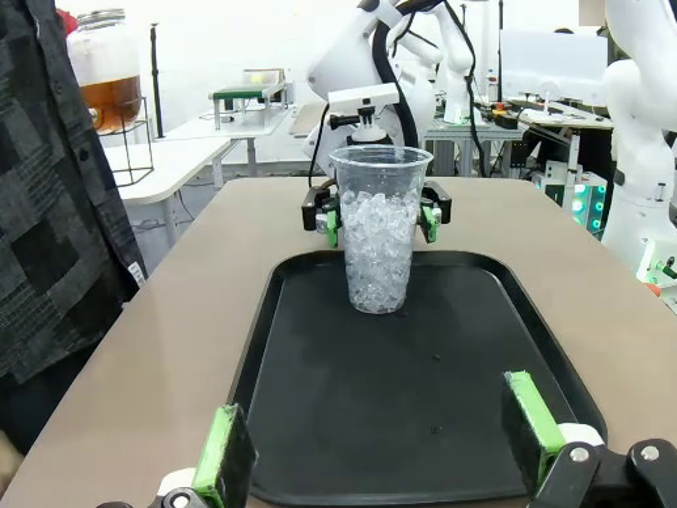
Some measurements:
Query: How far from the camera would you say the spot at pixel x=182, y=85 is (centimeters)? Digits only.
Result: 337.9
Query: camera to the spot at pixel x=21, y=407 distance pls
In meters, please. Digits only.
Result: 0.384
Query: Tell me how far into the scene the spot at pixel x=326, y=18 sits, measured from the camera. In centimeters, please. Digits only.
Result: 319.9
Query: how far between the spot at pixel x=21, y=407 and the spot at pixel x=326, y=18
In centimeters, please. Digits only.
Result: 339.3
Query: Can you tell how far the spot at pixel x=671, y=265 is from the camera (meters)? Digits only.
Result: 0.720
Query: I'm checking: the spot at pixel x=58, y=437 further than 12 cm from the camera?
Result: yes
